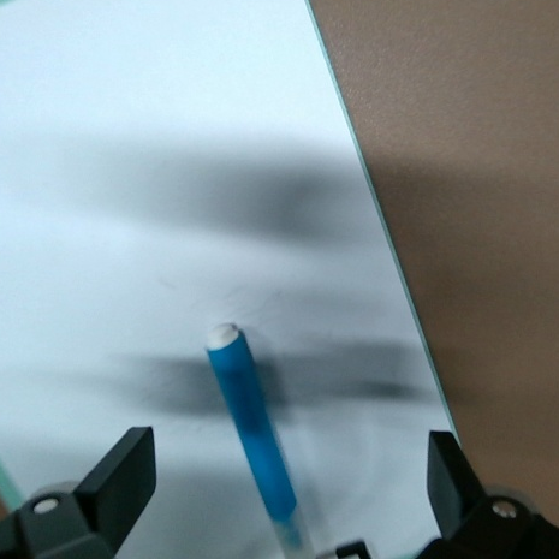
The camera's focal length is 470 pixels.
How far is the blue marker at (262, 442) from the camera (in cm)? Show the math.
True size ≈ 1.6 cm
Endpoints: (244, 449), (277, 438)
Size in pixels = sqrt((277 - 244)^2 + (449 - 438)^2) = 35 px
Distance = focal length * true size / size in pixels = 470 * 1.6 / 35 = 21.5 cm
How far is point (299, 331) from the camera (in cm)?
21.1
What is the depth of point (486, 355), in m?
0.22
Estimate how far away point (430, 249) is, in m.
0.20
